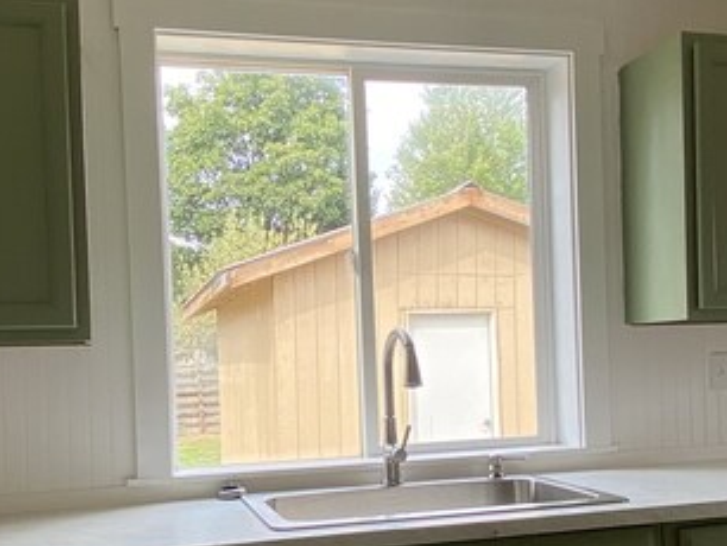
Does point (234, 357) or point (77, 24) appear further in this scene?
point (234, 357)

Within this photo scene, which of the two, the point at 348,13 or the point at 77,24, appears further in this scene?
the point at 348,13

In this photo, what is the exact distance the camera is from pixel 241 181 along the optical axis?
102 inches

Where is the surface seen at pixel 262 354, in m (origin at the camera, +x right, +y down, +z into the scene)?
(-0.29, 0.24, 2.57)

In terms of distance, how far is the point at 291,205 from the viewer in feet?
8.63

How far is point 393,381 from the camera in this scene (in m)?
2.54

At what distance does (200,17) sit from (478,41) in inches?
31.8

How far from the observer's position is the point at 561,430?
2.78 m

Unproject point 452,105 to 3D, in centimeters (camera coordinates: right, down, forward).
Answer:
(27, -50, 285)

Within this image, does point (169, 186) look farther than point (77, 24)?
Yes

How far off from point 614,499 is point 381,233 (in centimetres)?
103

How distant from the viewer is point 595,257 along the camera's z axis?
278cm

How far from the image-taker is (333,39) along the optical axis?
8.56 feet

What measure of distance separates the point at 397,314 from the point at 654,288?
2.46 feet

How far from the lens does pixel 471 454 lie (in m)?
2.62

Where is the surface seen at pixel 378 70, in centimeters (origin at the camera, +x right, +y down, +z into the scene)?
(4, -59, 275)

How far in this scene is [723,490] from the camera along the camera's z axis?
2229 millimetres

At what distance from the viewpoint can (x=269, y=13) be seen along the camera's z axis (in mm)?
2564

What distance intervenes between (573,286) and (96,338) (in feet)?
4.63

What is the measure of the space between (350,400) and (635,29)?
1.46 m

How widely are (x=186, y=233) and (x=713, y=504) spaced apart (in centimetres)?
153
